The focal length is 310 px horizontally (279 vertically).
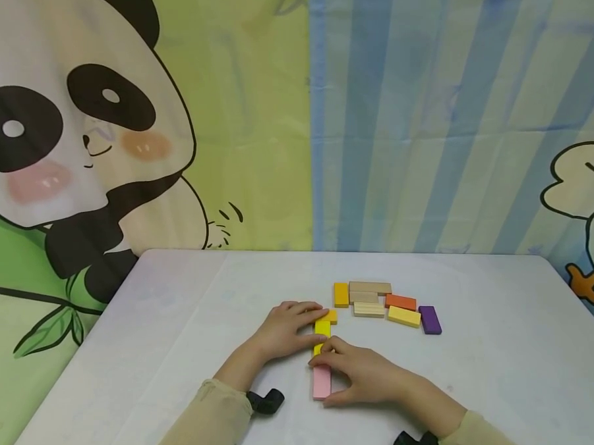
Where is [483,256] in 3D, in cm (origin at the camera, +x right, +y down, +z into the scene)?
(45.9, 9.4, 75.8)

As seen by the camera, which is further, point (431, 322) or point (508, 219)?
point (508, 219)

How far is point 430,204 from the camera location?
671mm

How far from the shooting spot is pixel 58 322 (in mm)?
543

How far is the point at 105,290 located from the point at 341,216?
55.4 cm

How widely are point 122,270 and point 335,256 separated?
0.510 m

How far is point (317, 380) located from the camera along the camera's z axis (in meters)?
0.511

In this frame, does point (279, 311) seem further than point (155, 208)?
No

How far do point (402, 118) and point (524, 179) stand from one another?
1.053 feet

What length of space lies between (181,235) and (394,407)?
601 mm

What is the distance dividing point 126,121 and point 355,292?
59.2cm

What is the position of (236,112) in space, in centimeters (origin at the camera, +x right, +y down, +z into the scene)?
(-10.6, -21.6, 54.7)

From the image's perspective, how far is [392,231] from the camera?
724 millimetres

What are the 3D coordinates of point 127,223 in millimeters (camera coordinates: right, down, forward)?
(-414, 4, 756)

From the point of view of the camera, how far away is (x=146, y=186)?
68.2 cm

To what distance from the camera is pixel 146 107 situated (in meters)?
0.564

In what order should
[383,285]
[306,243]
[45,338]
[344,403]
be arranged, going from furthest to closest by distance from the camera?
[306,243] → [383,285] → [45,338] → [344,403]

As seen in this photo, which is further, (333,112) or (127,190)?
(127,190)

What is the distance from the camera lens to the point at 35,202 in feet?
1.762

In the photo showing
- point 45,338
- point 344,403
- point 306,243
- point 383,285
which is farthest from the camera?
point 306,243

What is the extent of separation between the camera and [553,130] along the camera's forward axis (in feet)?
1.888

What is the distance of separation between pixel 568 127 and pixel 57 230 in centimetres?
96.5

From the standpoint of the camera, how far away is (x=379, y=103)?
1.722 ft
